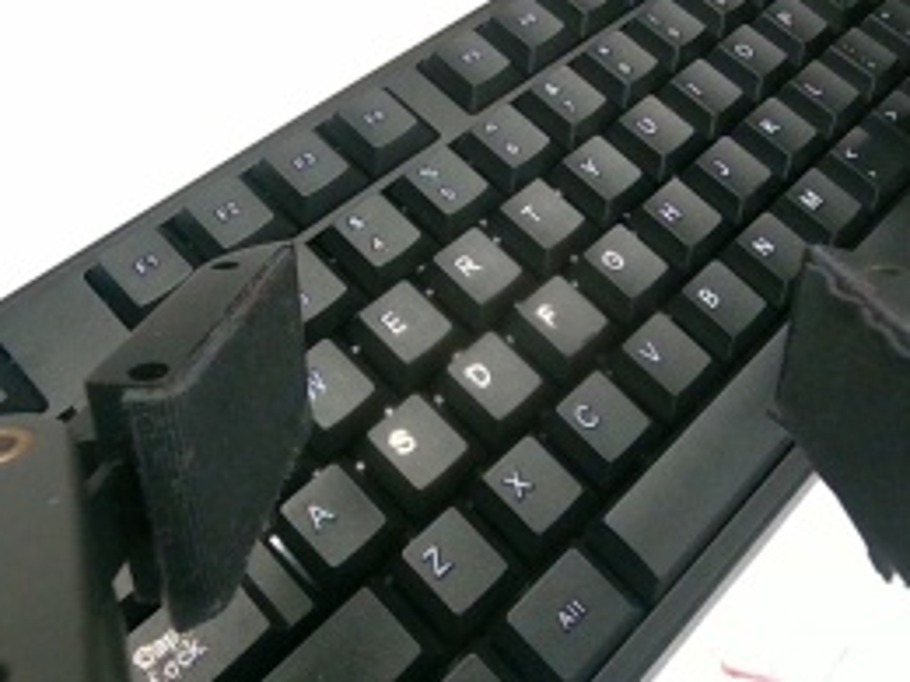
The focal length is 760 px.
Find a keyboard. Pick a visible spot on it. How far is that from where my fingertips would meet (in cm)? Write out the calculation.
Where the fingertips would meet: pixel (527, 334), depth ≈ 10.8 cm
Keyboard: pixel (551, 201), depth ≈ 15.8 cm
Ahead = object depth − fingertip depth = 15.8 − 10.8 = 5.0 cm
Right of the fingertips ≈ 0.7 cm
Down from the fingertips ≈ -3.0 cm
Distance = √(ahead² + right² + down²) = √(5.0² + 0.7² + (-3.0)²) = 5.9 cm
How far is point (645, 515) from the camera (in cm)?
13.3
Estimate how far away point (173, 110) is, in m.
0.184
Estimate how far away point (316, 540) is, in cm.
12.4
